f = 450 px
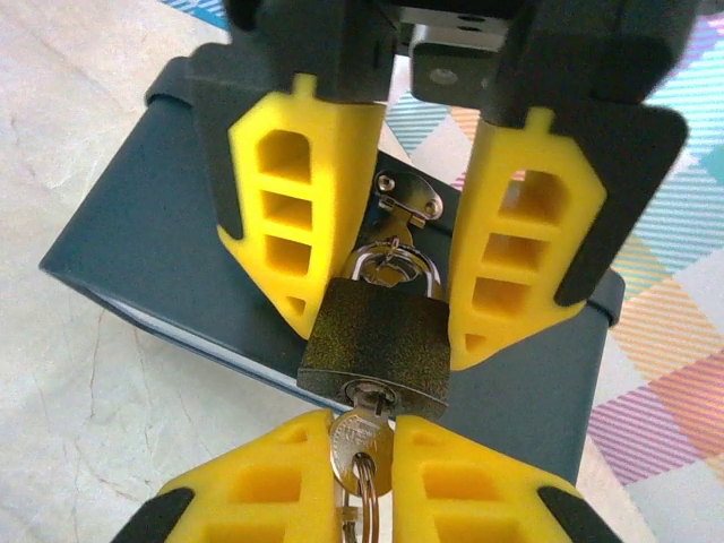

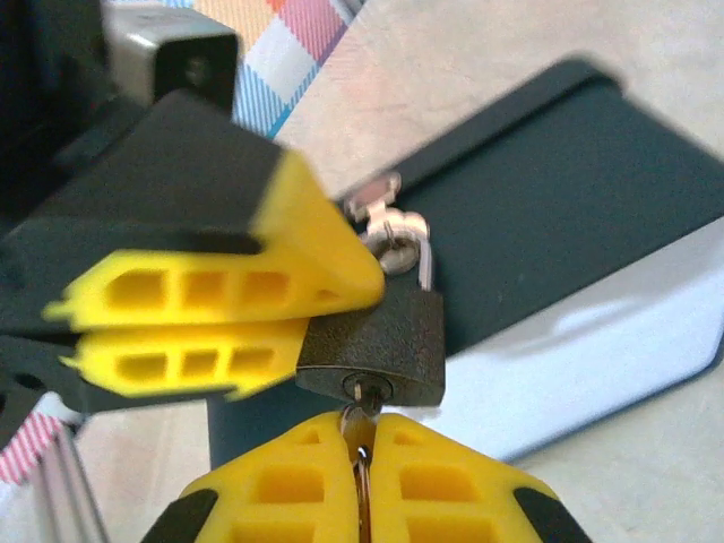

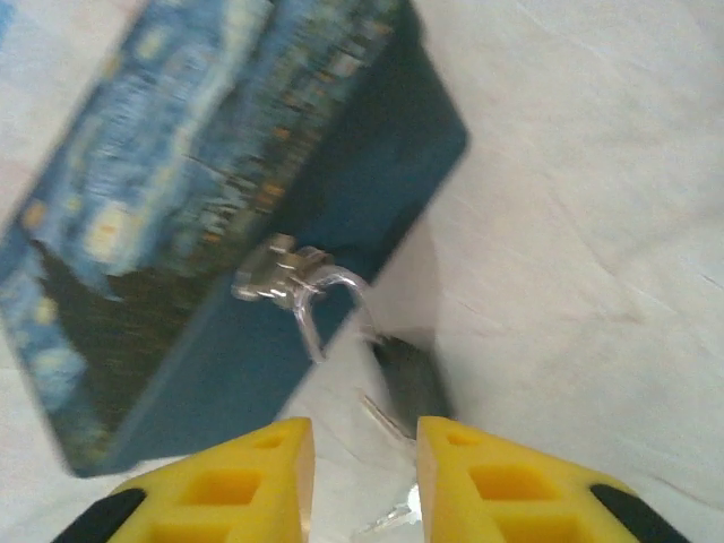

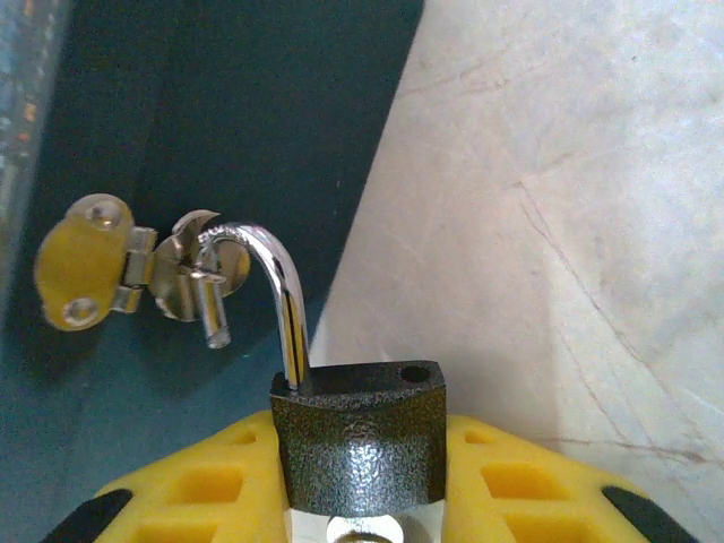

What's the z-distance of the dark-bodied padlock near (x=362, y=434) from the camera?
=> About 77 mm.
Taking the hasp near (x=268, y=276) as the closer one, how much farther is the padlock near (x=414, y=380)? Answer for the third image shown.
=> The padlock near (x=414, y=380) is 26 mm farther back.
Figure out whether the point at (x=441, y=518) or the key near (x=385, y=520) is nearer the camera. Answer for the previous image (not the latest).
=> I'd say the point at (x=441, y=518).
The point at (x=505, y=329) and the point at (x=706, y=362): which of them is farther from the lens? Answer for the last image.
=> The point at (x=505, y=329) is the farther one.
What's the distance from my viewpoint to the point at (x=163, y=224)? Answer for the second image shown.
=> Looks like 70 mm.
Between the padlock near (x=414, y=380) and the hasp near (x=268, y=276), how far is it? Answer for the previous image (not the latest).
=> I'd say 65 mm.
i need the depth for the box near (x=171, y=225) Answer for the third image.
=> That's 138 mm.
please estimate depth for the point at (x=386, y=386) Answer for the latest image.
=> 80 mm from the camera.
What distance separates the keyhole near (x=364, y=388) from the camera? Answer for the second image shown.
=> 95 mm or so.
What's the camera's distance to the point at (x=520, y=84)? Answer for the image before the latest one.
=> Roughly 175 mm.
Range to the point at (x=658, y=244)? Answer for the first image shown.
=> That's 484 mm.
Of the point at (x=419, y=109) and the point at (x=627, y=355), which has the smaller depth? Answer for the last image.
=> The point at (x=627, y=355) sits closer.
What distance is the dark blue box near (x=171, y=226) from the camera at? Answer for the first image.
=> It's roughly 123 mm from the lens.
